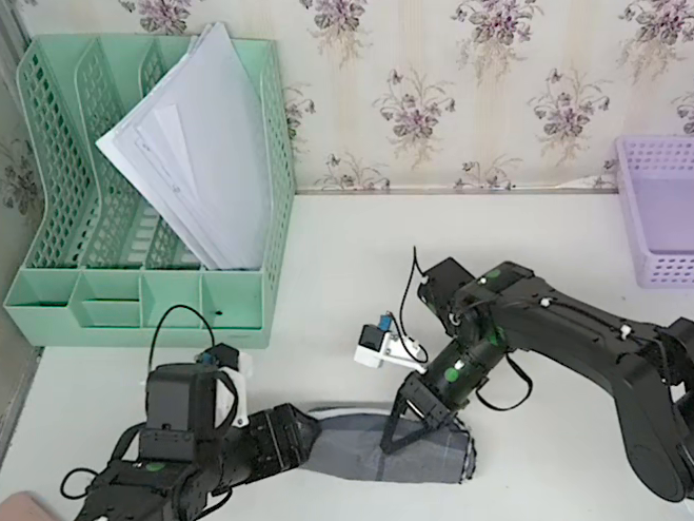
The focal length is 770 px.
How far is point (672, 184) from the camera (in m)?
1.25
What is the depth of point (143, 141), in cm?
92.2
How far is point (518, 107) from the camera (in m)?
1.16
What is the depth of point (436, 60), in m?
1.10
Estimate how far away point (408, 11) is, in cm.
104.7
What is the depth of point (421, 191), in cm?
126.1
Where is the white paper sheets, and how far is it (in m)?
(191, 141), 0.970 m
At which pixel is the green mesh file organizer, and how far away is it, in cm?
(116, 265), 112.6 cm
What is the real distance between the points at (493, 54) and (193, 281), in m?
0.52
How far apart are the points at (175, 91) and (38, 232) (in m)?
0.31
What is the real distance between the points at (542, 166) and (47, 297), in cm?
76.3
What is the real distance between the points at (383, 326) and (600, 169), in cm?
53.0
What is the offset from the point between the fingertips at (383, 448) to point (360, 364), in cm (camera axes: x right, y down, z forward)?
-2.7, -10.0, -0.6
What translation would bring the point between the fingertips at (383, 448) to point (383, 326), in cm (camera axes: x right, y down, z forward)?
0.0, -14.4, 0.1
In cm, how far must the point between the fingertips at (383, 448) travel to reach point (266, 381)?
25.3
